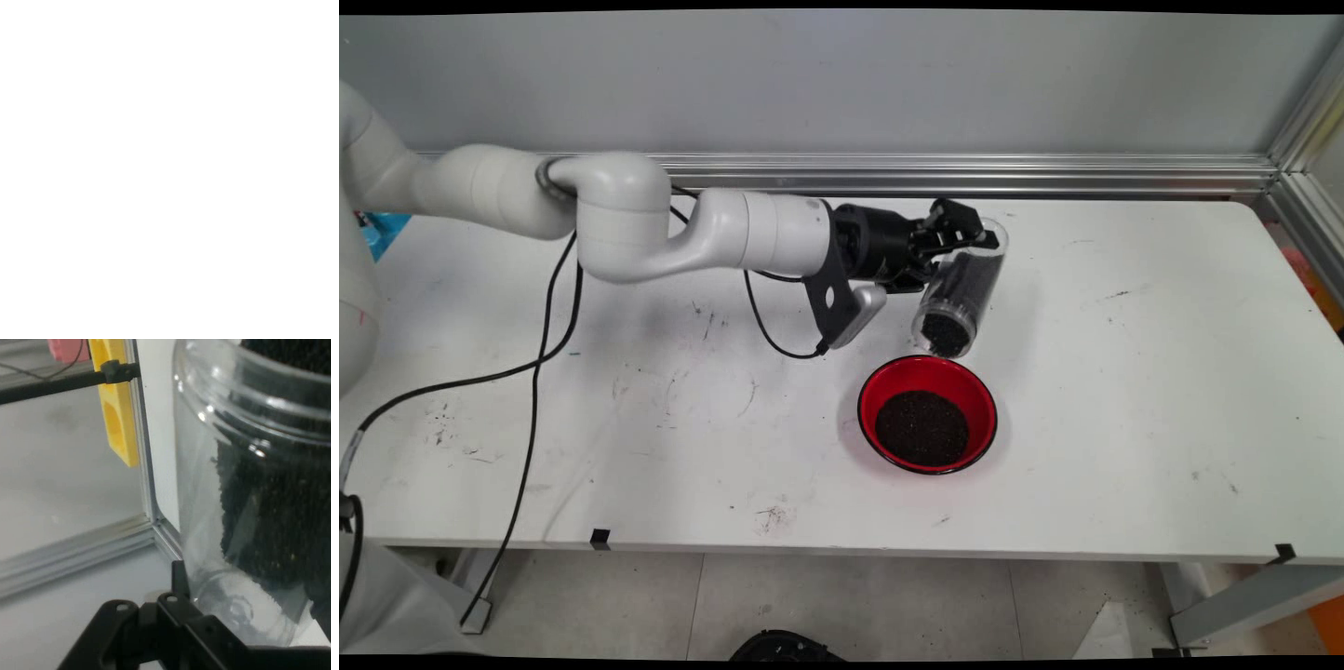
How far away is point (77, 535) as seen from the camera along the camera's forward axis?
0.920m

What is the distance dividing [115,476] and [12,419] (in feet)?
1.776

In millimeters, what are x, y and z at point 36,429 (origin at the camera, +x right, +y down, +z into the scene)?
(-444, -259, 1466)

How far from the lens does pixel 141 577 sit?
2.906 ft

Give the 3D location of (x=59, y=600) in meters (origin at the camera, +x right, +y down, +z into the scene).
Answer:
(-0.209, 0.190, 0.838)

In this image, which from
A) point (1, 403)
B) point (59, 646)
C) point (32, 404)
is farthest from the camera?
point (32, 404)

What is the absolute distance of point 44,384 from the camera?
0.646 m

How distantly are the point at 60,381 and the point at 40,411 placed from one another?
979 mm

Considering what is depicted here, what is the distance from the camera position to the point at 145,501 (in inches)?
37.92

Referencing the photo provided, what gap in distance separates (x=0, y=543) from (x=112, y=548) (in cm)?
29.6

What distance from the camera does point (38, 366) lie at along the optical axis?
6.699ft

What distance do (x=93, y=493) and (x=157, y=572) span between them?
372 millimetres

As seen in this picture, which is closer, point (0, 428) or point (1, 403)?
point (1, 403)

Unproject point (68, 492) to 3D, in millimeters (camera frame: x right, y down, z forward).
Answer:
(-273, -34, 1178)

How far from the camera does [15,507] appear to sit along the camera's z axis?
1.132 meters

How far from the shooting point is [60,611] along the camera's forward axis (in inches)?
32.03

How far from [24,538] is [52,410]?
708 millimetres

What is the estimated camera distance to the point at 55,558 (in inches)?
34.27

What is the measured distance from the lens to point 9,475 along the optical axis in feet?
4.101

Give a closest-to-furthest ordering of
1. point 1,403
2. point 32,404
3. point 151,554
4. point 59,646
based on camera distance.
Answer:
point 1,403
point 59,646
point 151,554
point 32,404

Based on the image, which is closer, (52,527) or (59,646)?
(59,646)

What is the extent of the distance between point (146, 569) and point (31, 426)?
0.836 meters
